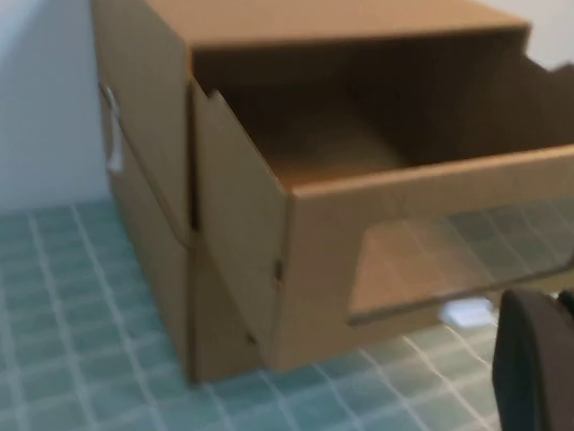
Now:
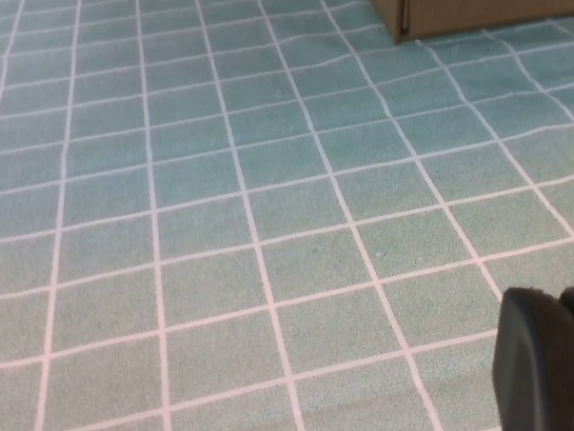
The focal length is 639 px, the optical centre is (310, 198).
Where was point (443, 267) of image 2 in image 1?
out of view
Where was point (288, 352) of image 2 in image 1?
out of view
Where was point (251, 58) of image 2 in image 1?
[55, 413]
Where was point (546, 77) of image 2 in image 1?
[311, 427]
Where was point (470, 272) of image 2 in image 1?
out of view
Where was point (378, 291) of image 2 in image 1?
out of view
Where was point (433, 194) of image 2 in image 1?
out of view
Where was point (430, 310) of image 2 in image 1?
out of view
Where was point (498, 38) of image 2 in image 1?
[272, 381]
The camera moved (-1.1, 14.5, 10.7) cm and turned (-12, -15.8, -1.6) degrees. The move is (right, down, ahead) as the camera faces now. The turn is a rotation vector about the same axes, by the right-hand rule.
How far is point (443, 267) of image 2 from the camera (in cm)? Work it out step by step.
Same point in image 1: out of view, so can't triangulate
Depth ≈ 28.3 cm
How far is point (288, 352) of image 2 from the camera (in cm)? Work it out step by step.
Same point in image 1: out of view, so can't triangulate
Depth ≈ 25.6 cm
